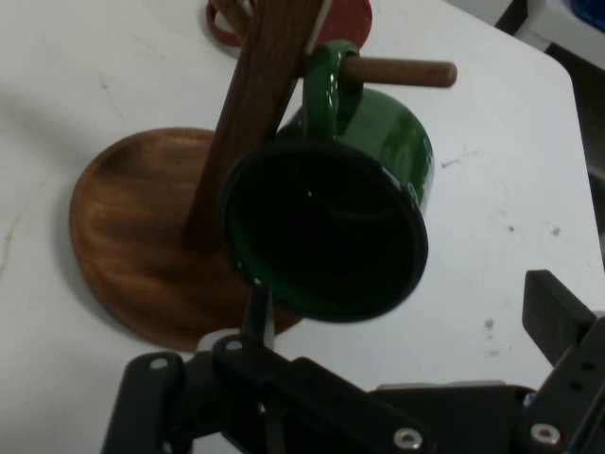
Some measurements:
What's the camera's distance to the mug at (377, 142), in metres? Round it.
0.21 metres
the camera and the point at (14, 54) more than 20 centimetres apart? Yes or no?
Yes
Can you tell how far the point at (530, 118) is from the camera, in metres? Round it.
0.59 metres
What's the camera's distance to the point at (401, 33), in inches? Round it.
24 inches
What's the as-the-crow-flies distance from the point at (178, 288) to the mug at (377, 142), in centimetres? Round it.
14 centimetres
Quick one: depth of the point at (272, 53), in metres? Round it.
0.21 metres
